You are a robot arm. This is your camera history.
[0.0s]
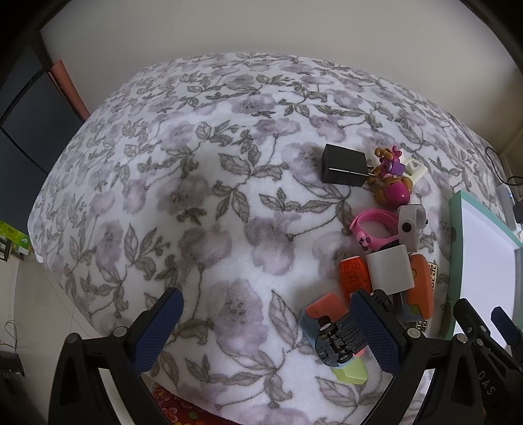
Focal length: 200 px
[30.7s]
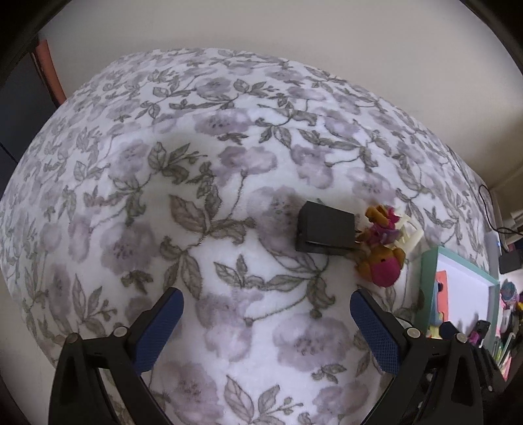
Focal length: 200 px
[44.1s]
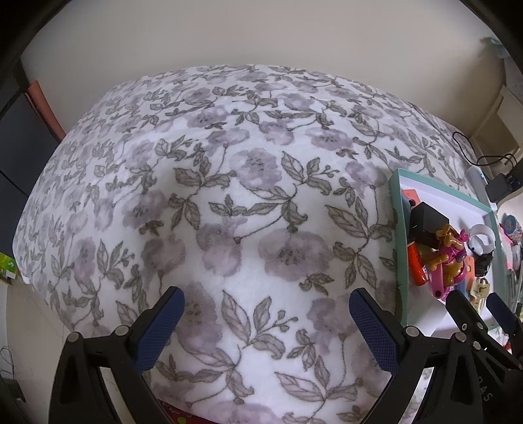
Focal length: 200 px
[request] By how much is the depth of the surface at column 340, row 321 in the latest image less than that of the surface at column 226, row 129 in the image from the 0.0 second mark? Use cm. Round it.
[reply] 8 cm.
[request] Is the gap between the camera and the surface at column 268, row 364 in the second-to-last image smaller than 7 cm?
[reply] Nope.
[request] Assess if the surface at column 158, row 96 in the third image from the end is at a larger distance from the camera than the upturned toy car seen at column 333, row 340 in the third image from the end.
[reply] Yep.
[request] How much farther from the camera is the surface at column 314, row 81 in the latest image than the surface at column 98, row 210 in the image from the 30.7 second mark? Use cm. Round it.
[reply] 18 cm.
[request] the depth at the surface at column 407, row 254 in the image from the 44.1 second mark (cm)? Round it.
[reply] 19 cm.
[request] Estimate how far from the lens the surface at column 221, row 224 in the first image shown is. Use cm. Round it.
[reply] 21 cm.
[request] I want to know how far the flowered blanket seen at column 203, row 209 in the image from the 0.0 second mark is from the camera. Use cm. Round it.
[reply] 22 cm.
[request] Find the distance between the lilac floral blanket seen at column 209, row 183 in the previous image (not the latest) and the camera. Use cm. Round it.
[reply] 20 cm.
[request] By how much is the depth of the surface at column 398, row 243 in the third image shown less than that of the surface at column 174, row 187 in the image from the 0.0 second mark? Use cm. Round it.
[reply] 3 cm.
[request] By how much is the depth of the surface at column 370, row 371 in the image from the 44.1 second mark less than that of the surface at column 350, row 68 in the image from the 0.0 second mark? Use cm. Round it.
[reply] 19 cm.
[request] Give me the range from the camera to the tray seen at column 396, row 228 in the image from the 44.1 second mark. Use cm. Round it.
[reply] 21 cm.
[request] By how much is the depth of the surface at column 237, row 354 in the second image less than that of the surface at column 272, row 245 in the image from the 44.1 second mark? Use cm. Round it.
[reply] 6 cm.
